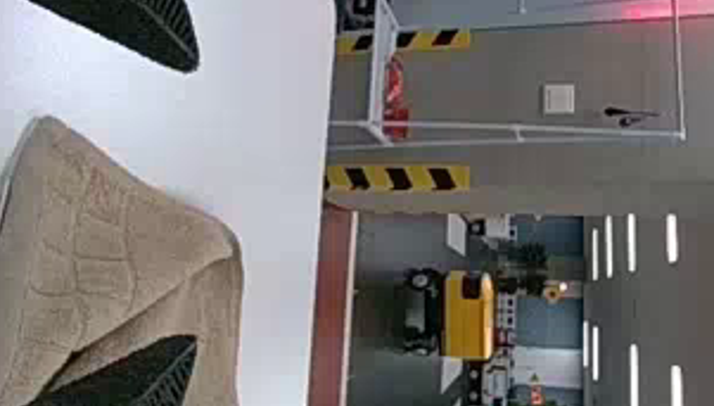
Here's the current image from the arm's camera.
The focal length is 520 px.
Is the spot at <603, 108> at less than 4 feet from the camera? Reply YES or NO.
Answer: NO
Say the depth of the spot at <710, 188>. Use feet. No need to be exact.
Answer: roughly 6 feet
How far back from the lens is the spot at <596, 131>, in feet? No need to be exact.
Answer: roughly 6 feet
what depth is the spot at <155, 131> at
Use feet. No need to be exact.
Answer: roughly 1 foot
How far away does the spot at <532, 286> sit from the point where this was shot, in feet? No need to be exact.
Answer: roughly 40 feet
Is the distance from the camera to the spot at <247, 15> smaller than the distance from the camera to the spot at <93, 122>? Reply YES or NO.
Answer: NO
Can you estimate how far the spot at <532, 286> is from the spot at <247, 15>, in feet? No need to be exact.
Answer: roughly 42 feet
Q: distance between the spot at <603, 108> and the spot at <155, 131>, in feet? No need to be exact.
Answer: roughly 7 feet
